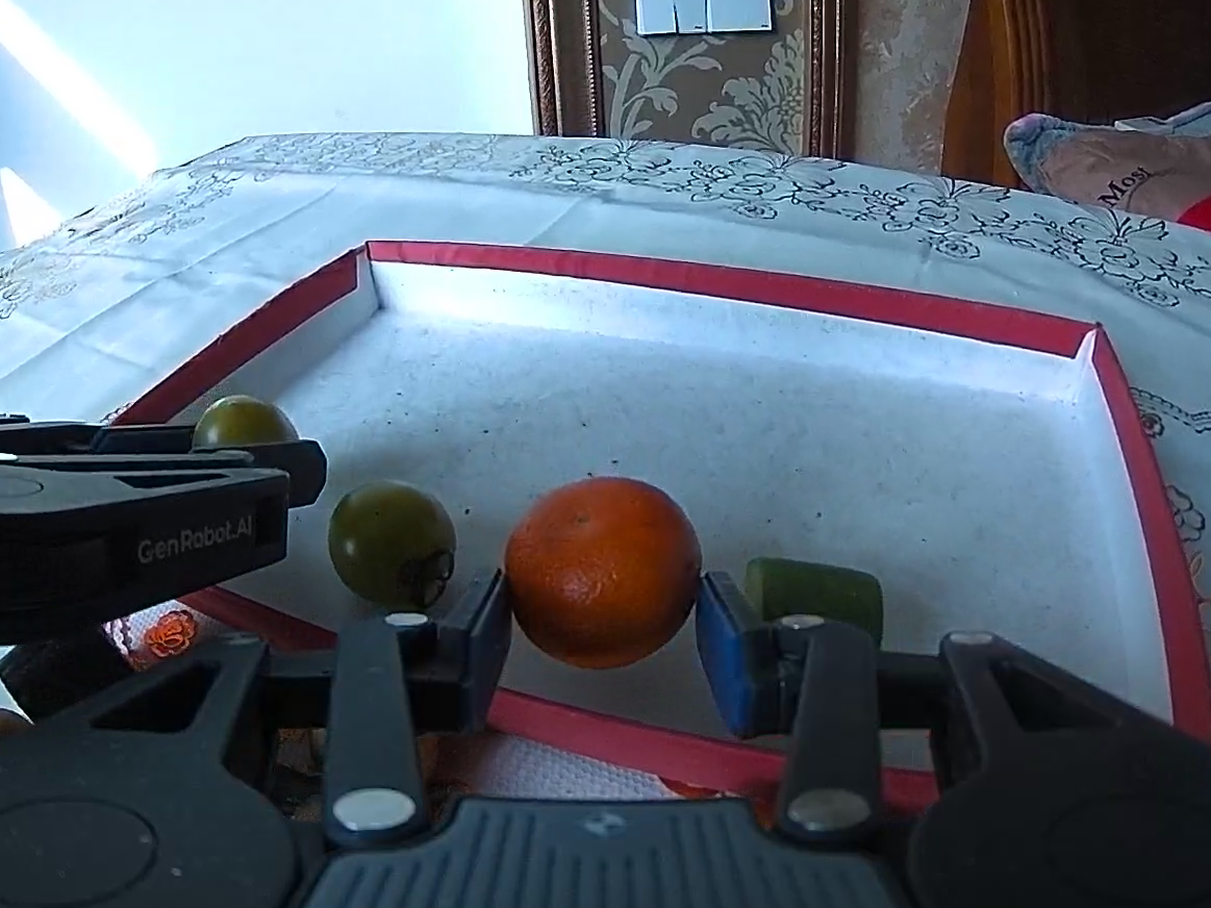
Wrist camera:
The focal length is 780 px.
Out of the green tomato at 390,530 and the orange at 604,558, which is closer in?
the orange
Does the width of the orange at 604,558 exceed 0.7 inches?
yes
